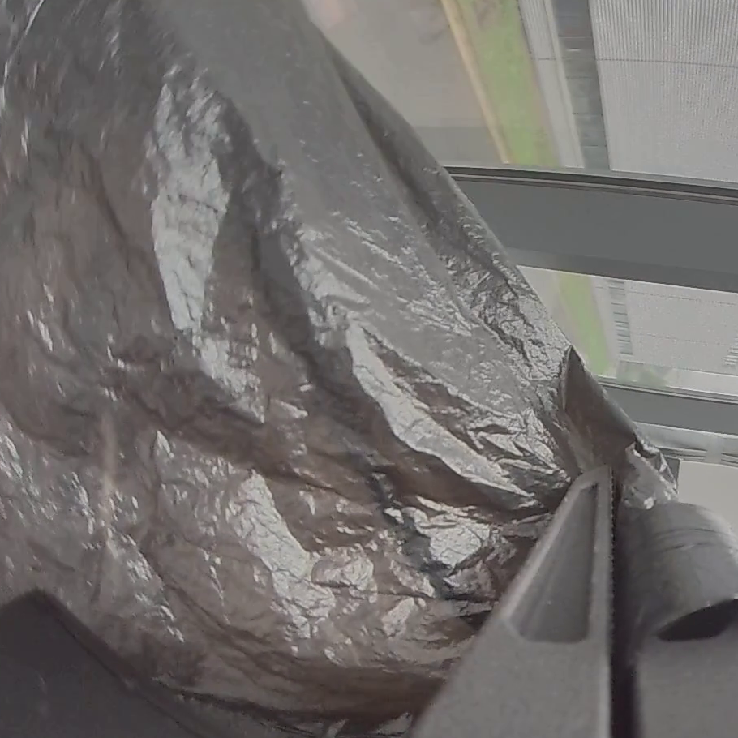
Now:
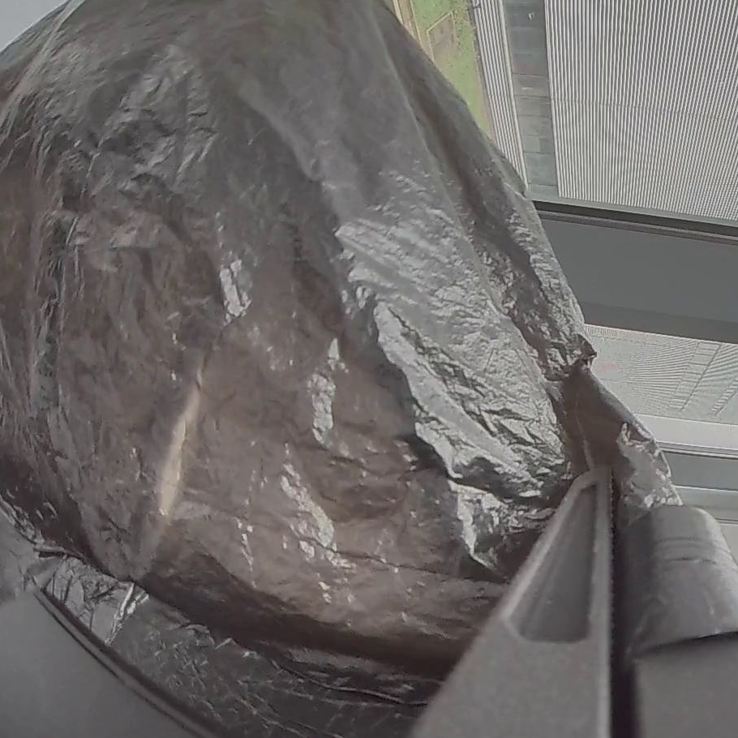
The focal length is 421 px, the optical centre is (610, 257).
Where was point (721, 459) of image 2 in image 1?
out of view
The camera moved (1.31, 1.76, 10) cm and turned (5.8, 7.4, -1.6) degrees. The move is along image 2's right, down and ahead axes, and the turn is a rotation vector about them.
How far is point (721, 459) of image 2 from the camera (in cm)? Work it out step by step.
Match in image 1: out of view, so can't triangulate
Depth by eye ≈ 183.9 cm
